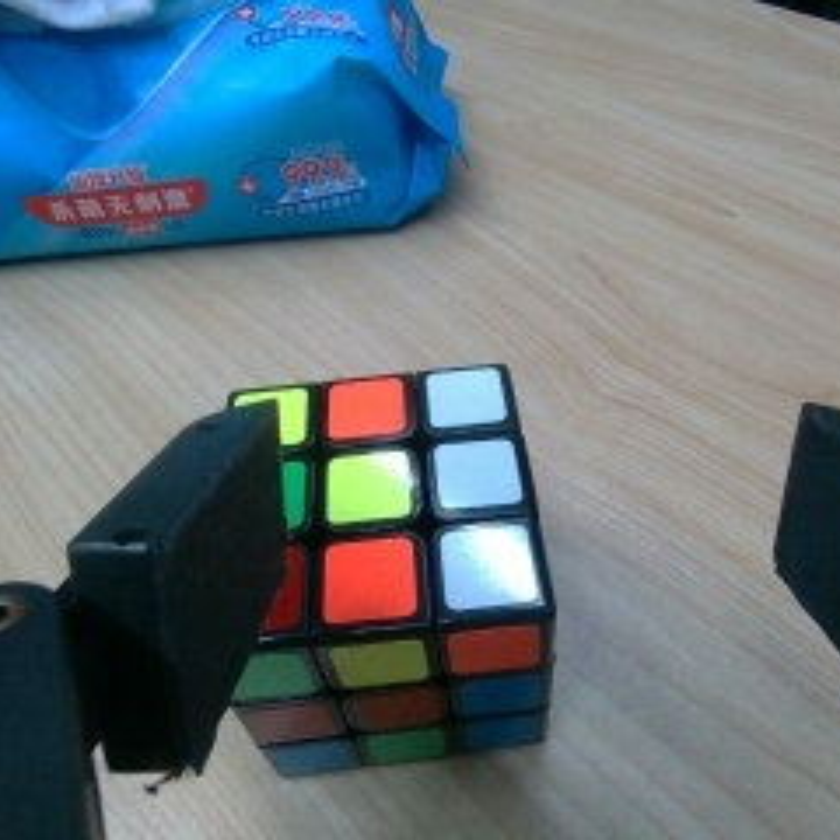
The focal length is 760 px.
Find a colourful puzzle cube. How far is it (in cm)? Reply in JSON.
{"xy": [400, 670], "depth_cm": 12.1}
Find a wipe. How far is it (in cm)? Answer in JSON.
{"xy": [19, 138], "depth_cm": 24.0}
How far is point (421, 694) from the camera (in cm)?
12.9
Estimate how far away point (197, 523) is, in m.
0.07
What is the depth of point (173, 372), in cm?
23.5
